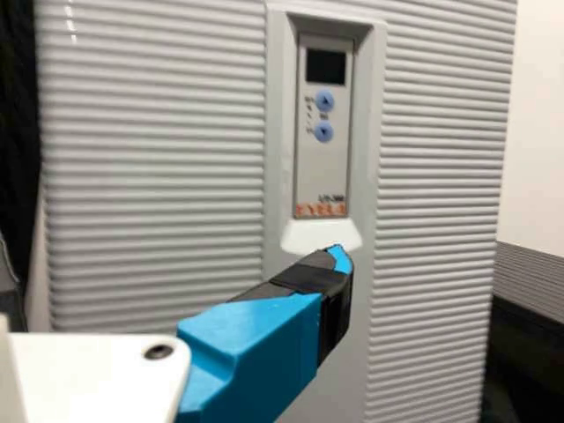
Let me know the depth of pixel <489, 206>. (Unit: mm) -> 314
So how far away from us is pixel <229, 154> in this picture in mm? -> 245
Report the depth value at pixel <271, 187>. (Unit: mm) -> 255
From the camera's point of view, which is nearer: pixel <494, 73> or pixel <244, 48>? -> pixel <244, 48>
Would you say pixel <324, 140> sits under 100 mm away from the camera? -> Nope
